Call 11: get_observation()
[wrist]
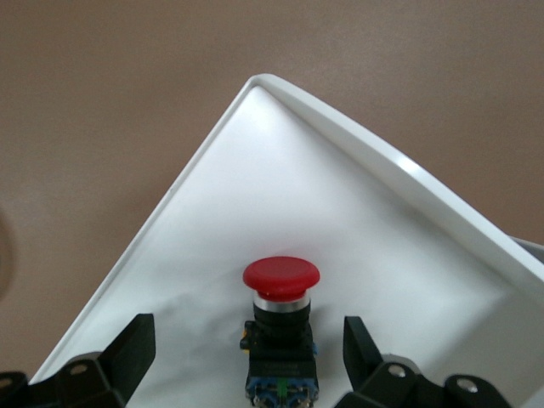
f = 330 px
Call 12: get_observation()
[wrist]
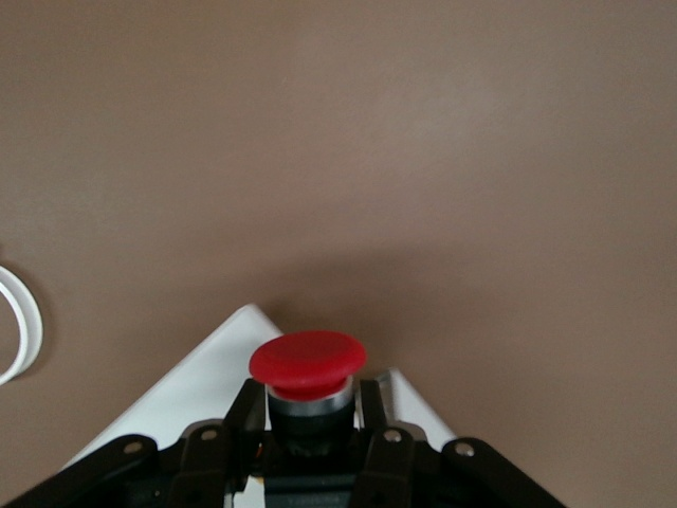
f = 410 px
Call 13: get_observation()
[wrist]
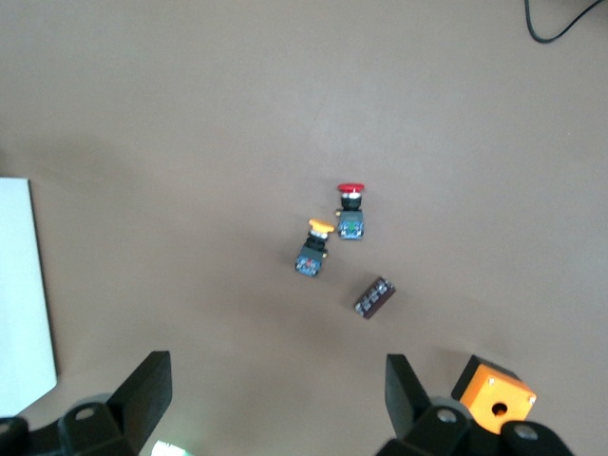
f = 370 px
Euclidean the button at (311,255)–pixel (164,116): 30.4cm
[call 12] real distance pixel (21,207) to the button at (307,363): 50.4cm
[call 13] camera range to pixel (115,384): 62.0cm
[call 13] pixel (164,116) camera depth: 55.2cm
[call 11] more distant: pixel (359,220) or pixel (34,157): Pixel (34,157)
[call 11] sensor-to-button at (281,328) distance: 16.8cm
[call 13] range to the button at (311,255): 53.2cm
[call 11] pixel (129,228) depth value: 33.8cm
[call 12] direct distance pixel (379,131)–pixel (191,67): 21.0cm
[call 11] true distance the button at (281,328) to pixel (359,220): 7.1cm
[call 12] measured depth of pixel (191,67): 43.1cm
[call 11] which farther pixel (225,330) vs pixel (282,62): Pixel (282,62)
